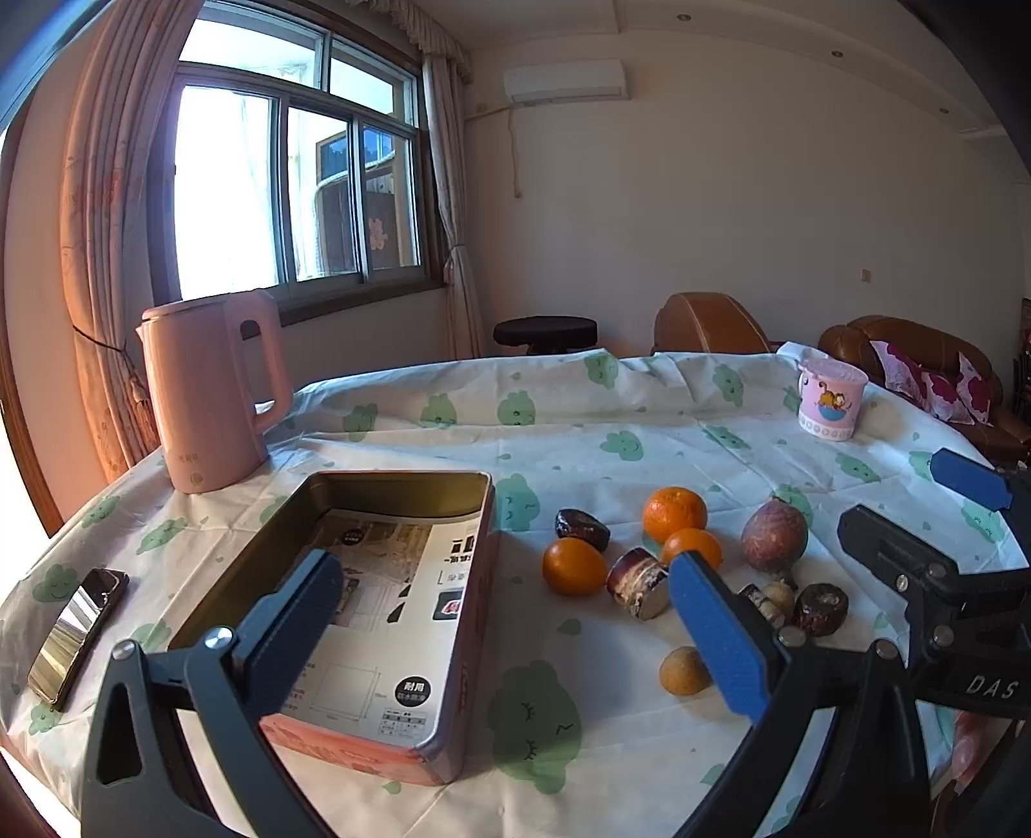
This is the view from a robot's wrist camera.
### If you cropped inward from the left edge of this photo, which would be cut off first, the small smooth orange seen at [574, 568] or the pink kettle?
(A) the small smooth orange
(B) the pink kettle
(B)

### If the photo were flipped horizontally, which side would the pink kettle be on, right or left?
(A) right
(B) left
(A)

